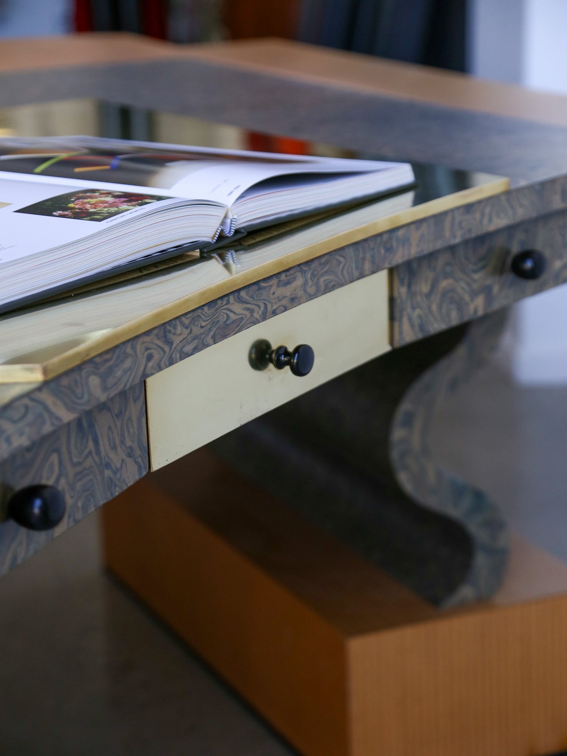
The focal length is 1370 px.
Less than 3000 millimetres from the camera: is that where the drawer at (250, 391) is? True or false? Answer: True.
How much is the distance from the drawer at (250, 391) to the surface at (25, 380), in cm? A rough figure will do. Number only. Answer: 28
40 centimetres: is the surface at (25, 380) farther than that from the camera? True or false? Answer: True.
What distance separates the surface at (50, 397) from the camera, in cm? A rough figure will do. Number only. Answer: 98
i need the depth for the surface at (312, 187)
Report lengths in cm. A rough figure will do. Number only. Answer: 126
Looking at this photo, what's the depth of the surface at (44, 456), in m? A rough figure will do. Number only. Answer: 1.02
